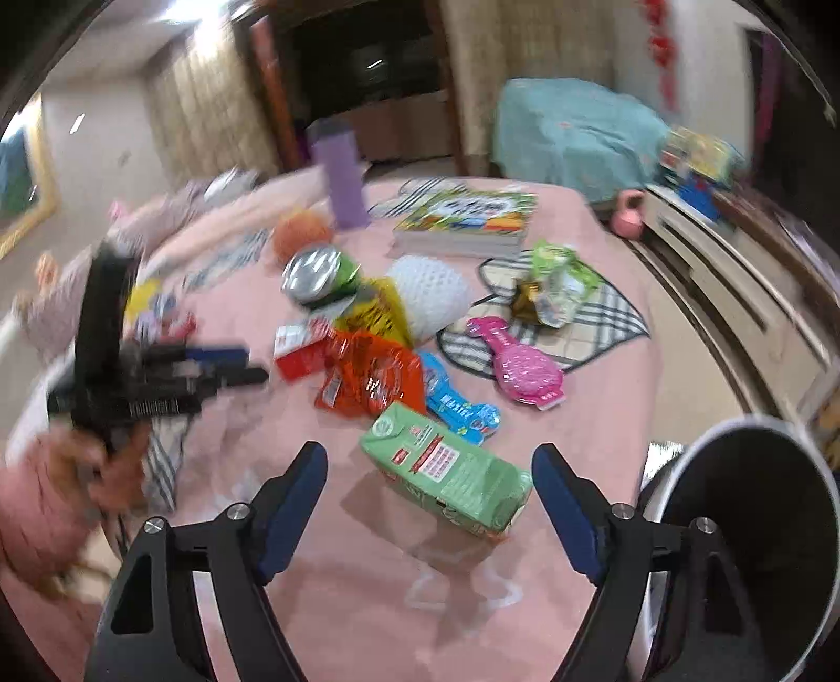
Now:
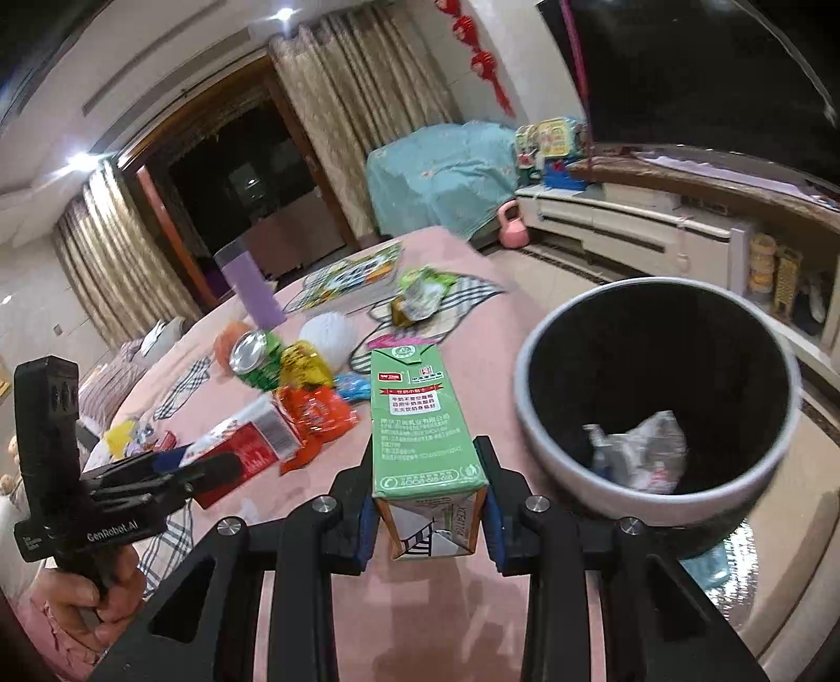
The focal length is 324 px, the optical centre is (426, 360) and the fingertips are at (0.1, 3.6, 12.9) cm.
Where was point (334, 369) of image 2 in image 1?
[418, 337]
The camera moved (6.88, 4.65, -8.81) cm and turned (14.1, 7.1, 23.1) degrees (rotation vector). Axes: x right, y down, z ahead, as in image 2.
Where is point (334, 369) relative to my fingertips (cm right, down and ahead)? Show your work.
Same point in image 1: (418, 337)
Lens distortion: small
Corrected for the turn = (418, 337) rotated by (-14.1, -7.1, -23.1) degrees = (386, 429)
Parallax in y = 429 - 369 = 60 px
Pixels from centre = 429 - 360 = 69 px
Depth = (focal length · move down - pixels from centre · move ahead) / parallax = (324 · 4.65 - 69 · (-8.81)) / 60 = (1506.6 - (-607.89)) / 60 = 2114.49 / 60 = 35.2 cm
Right of the camera ≈ -10.4 cm
Down from the camera ≈ 1.0 cm
From the fingertips = (right, down, depth) - fingertips = (-10.4, 1.0, 35.2) - (0.1, 3.6, 12.9) = (-10.5, -2.6, 22.3) cm
Would the fingertips close on that exact spot? no
